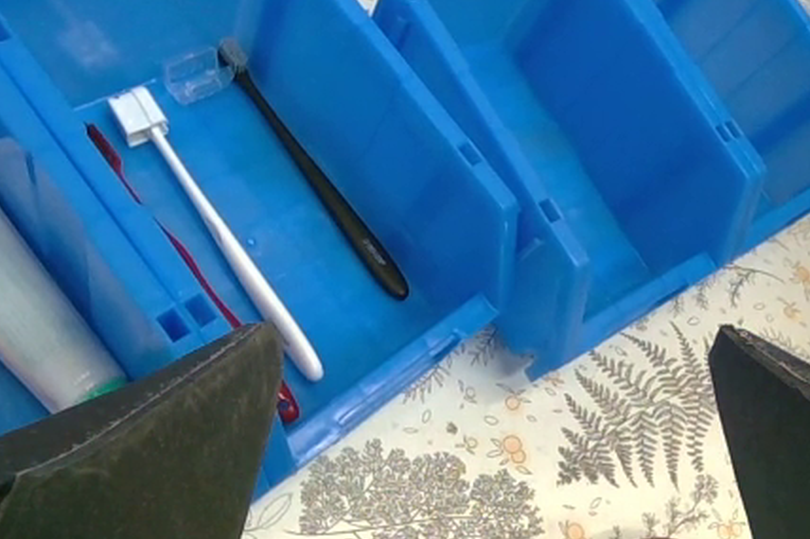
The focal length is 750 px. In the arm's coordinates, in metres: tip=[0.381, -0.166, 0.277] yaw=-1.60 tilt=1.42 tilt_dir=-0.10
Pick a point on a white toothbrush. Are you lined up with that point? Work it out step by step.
White toothbrush: at (142, 120)
Going straight down, the gripper lands at: (266, 532)
Gap right in the picture ≈ -0.101 m
Gap up in the picture ≈ 0.194 m
Picture right, in the arm's axes = (cos(yaw), sin(yaw)) = (cos(-1.60), sin(-1.60)) = (-0.029, -1.000)
Picture up, in the arm's axes = (-sin(yaw), cos(yaw)) = (1.000, -0.029)
Move = gap right · picture right + gap up · picture up = -0.101 · (-0.029, -1.000) + 0.194 · (1.000, -0.029) = (0.197, 0.095) m
New position = tip + move = (0.381, -0.166) + (0.197, 0.095) = (0.578, -0.071) m
Length of the move = √(0.197² + 0.095²) = 0.219 m
Lined up (within 0.02 m)? 0.219 ≥ 0.02, so no
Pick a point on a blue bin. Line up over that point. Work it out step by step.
Blue bin: at (88, 10)
Going straight down, the gripper lands at: (266, 532)
Gap right in the picture ≈ -0.130 m
Gap up in the picture ≈ 0.204 m
Picture right, in the arm's axes = (cos(yaw), sin(yaw)) = (cos(-1.60), sin(-1.60)) = (-0.029, -1.000)
Picture up, in the arm's axes = (-sin(yaw), cos(yaw)) = (1.000, -0.029)
Move = gap right · picture right + gap up · picture up = -0.130 · (-0.029, -1.000) + 0.204 · (1.000, -0.029) = (0.208, 0.124) m
New position = tip + move = (0.381, -0.166) + (0.208, 0.124) = (0.589, -0.042) m
Length of the move = √(0.208² + 0.124²) = 0.242 m
Lined up before the move (within 0.02 m)? 0.242 ≥ 0.02, so no
